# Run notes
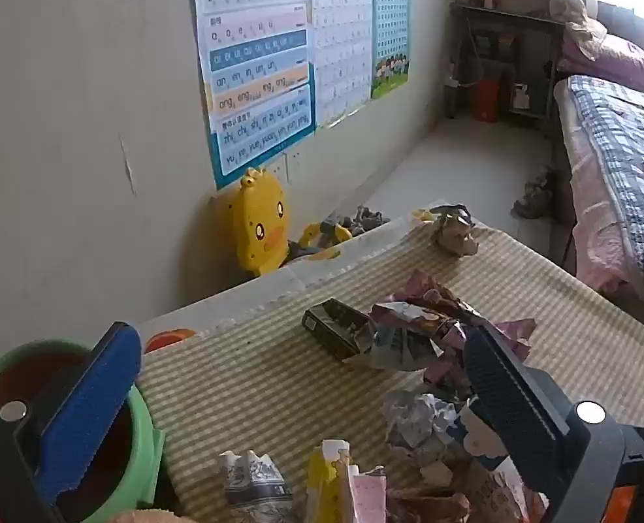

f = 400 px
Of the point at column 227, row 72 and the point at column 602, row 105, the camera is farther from the point at column 602, row 105.
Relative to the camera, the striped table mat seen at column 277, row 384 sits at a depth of 38.4 centimeters.
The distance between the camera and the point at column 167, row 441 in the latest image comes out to 32.7 centimeters.
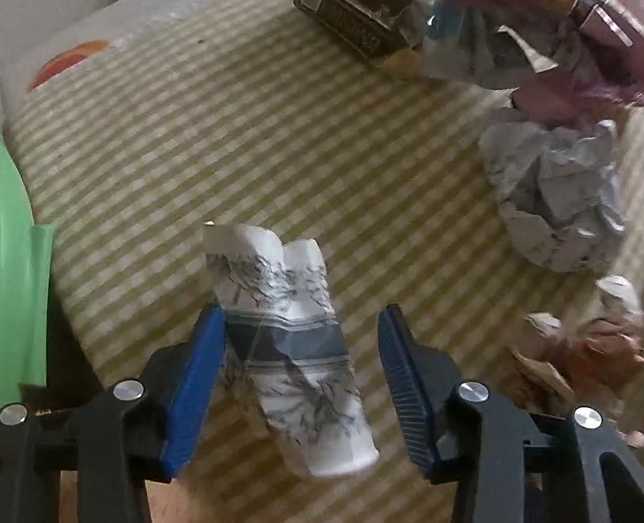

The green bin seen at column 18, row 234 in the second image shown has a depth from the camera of 14.3 centimeters.
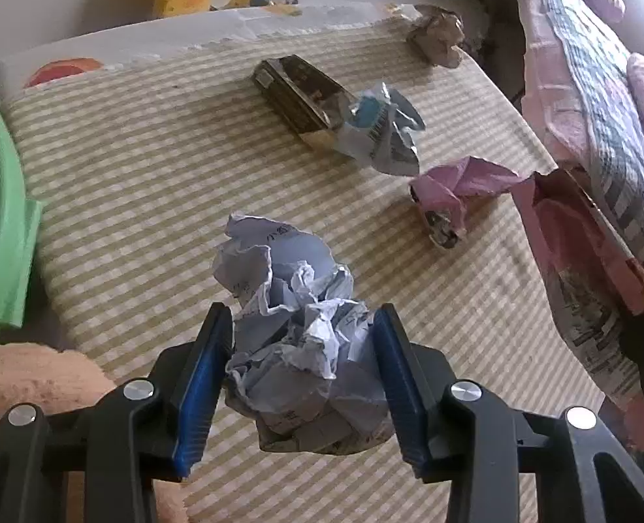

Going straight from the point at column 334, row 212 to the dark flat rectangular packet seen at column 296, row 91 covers 9.6 centimeters.
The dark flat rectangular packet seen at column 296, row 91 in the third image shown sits 27.9 centimeters from the camera.
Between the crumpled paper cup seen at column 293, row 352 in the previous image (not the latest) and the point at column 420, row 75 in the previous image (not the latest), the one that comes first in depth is the crumpled paper cup seen at column 293, row 352 in the previous image (not the latest).
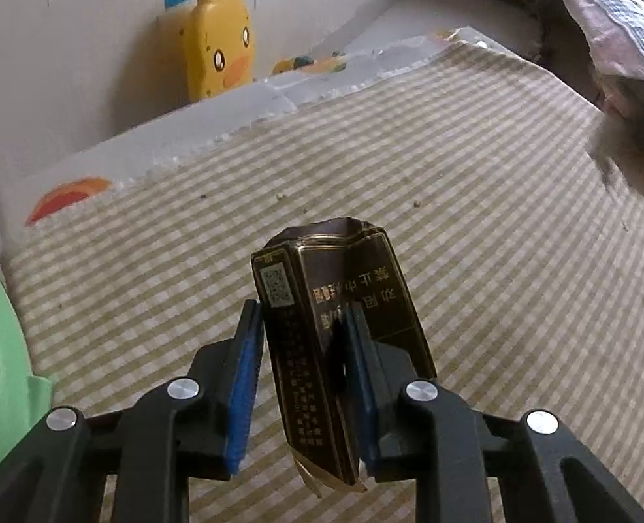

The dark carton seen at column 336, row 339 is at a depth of 11.0 centimeters.
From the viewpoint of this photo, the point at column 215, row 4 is 49.5 centimeters away.
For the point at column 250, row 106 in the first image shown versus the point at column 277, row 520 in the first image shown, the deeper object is the point at column 250, row 106 in the first image shown.
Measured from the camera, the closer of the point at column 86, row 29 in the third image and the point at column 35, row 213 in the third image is the point at column 35, row 213 in the third image.
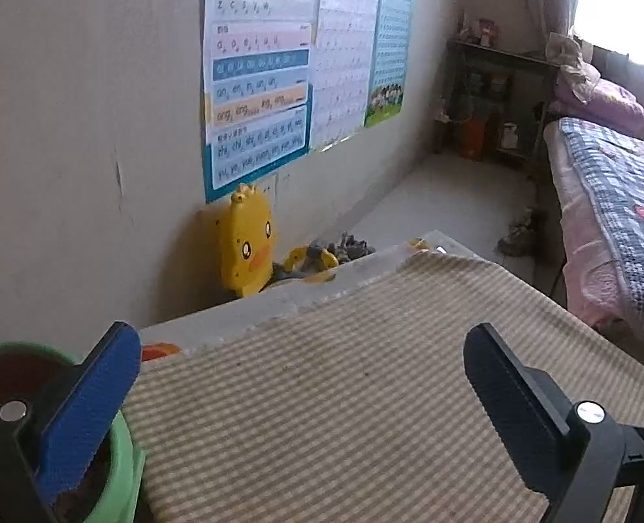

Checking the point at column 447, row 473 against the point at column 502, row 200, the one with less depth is the point at column 447, row 473.
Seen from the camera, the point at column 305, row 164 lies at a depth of 107.1 centimeters.
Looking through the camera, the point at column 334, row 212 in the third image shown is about 27.9 centimeters away.
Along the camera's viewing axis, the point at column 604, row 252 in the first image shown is 50.8 centimeters out.
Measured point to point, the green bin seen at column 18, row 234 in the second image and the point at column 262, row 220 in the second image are 11.5 centimeters apart.
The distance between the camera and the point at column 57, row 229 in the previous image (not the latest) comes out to 20.3 centimeters.
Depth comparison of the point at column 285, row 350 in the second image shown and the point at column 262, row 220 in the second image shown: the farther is the point at column 262, row 220 in the second image shown.
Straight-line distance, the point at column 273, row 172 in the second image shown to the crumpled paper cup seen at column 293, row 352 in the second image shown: 9.5 centimeters.
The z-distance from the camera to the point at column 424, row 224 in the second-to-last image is 23.3 centimeters.
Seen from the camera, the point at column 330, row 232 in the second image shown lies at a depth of 17.4 centimeters.
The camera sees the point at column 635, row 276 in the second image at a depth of 18.0 centimeters.
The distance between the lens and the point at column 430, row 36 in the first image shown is 170.6 centimeters.
